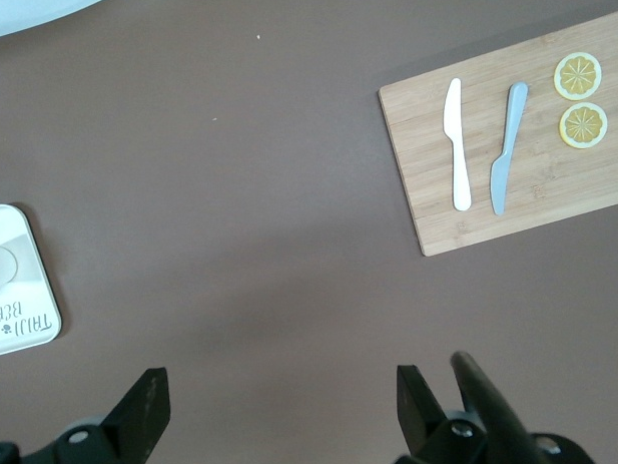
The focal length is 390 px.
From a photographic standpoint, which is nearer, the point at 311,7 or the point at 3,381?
the point at 311,7

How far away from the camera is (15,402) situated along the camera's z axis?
0.61 metres

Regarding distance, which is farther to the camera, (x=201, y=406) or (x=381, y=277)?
(x=201, y=406)

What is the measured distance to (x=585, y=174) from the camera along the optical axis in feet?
1.68

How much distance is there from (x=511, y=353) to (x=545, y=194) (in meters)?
0.23

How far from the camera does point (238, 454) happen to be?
0.60 meters

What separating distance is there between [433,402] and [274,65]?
1.662ft

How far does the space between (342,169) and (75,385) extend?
533 millimetres

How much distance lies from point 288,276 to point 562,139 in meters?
0.41

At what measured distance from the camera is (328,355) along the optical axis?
574 mm

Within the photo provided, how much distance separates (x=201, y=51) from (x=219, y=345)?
0.42m

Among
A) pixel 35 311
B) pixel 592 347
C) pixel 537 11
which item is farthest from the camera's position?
pixel 35 311

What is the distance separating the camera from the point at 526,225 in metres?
0.52

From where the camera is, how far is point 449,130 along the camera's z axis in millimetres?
510

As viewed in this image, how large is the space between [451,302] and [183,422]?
0.45 metres

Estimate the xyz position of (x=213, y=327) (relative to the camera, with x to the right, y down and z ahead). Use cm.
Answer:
(-14.3, 14.3, 58.0)

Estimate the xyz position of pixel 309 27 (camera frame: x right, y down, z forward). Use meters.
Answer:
(0.000, -0.278, 0.523)

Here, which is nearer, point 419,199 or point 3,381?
point 419,199

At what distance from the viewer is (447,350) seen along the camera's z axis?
0.56m

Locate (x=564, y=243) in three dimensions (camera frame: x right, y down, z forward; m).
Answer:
(0.354, 0.015, 0.533)

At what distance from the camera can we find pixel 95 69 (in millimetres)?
547

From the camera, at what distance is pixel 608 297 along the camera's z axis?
0.54 meters

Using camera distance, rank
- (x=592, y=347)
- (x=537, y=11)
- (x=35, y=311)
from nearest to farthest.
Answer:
(x=537, y=11), (x=592, y=347), (x=35, y=311)
